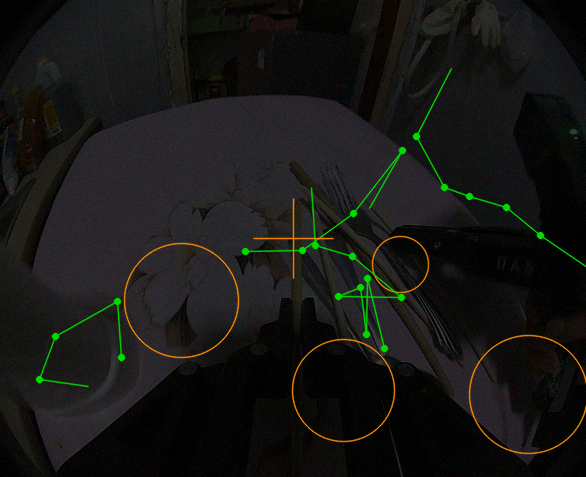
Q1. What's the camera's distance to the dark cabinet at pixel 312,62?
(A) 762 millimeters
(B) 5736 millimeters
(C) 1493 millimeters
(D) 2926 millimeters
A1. (A)

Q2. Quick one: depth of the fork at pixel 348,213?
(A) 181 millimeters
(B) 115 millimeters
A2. (A)

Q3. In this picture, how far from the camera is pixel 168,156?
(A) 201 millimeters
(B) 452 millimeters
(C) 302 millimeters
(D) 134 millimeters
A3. (A)

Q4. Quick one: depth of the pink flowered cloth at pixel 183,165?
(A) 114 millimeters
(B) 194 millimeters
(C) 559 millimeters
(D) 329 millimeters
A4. (B)

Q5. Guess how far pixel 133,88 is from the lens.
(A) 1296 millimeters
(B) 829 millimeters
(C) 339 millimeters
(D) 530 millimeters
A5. (C)

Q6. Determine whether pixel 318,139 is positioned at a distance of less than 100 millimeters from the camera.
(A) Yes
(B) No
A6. (B)

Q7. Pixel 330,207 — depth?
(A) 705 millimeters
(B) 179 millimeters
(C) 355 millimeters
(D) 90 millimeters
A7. (B)

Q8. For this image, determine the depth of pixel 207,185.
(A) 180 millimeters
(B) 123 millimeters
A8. (A)

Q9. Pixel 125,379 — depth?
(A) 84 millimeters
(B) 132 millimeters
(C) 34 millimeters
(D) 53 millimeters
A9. (A)

